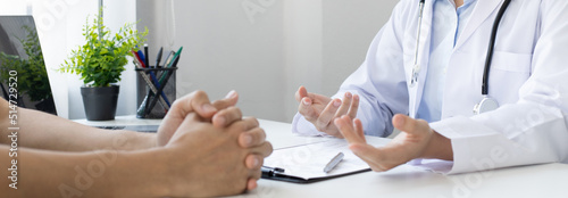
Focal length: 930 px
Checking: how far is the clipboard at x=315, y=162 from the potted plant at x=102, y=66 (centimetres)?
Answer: Around 74.1 centimetres.
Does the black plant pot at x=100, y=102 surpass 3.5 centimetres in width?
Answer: Yep.
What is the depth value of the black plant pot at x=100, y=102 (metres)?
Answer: Around 2.001 metres.
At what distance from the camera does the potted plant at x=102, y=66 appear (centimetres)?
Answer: Around 197.9 centimetres.
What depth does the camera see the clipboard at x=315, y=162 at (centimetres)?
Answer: Around 140.2 centimetres.
